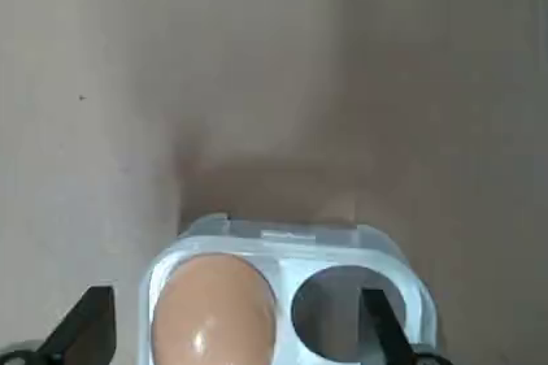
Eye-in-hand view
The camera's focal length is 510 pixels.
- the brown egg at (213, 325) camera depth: 154 mm
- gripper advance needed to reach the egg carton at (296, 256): 16 mm
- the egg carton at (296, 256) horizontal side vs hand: right
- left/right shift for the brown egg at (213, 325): 8 mm to the left
